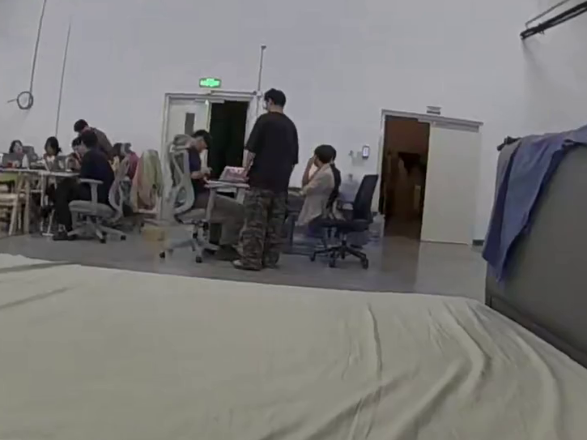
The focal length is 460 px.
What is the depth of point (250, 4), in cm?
701.1
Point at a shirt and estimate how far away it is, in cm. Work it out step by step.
Location: (274, 138)
Endpoints: (271, 112), (271, 190)
Span in the image = 190 - 112 = 78 px
Real span: about 69.1 cm
Distance = focal length * real span / span in the image = 460 * 69.1 / 78 = 407.5 cm
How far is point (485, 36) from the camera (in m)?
7.17
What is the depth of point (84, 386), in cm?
61.6
